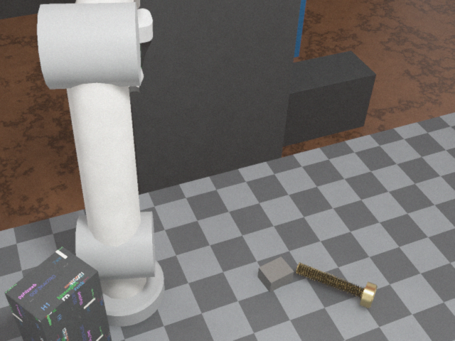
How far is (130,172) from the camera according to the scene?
721mm

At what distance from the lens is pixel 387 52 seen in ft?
9.598

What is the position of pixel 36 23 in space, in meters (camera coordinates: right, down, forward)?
(-1.005, -0.777, 3.042)

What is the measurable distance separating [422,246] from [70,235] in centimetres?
59.1

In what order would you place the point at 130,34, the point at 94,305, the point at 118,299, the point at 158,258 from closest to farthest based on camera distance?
the point at 130,34
the point at 94,305
the point at 118,299
the point at 158,258

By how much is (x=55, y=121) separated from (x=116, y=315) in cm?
176.6

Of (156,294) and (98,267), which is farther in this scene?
(156,294)

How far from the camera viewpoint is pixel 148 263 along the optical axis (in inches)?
30.50

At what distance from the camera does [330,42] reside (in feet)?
9.781

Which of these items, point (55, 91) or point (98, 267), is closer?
point (98, 267)

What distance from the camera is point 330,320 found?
86.1 centimetres

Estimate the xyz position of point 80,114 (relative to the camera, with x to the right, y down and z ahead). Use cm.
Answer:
(-16.8, -6.4, 66.0)

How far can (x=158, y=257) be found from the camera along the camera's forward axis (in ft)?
3.081

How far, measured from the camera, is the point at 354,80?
2.266 metres

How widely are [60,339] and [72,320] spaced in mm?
28

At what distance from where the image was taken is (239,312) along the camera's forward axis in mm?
867

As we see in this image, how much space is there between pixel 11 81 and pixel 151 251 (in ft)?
7.014
